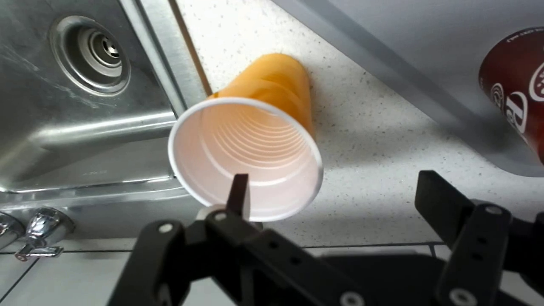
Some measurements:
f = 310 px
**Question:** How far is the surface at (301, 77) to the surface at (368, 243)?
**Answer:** about 24 centimeters

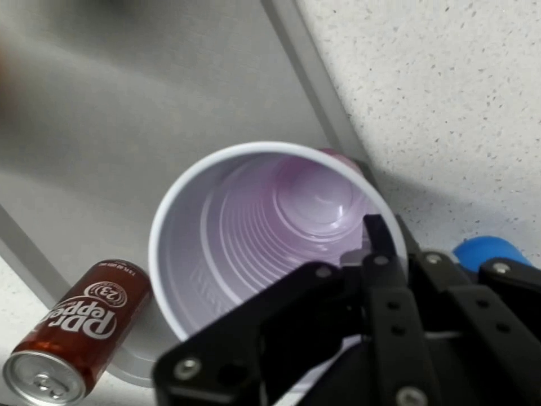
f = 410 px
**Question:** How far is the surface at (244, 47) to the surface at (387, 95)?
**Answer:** about 10 centimeters

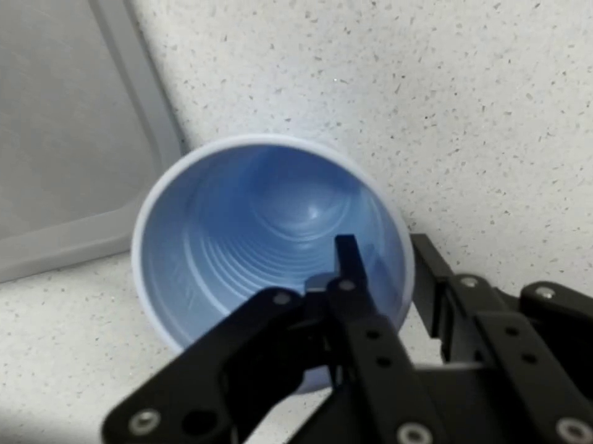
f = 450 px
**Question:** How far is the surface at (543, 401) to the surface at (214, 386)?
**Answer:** about 6 centimeters

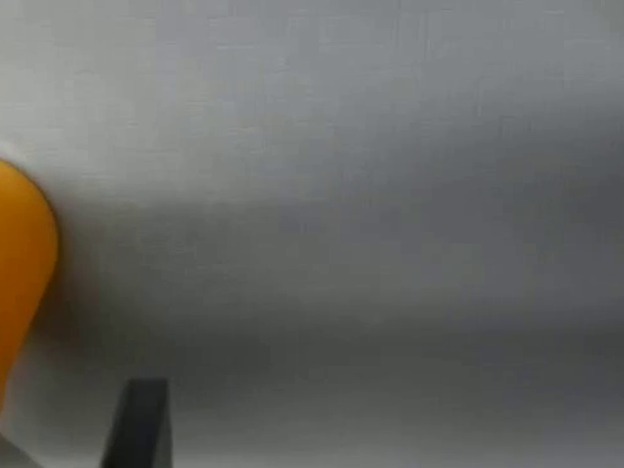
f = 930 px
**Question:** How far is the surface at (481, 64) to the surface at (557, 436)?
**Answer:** about 14 centimeters

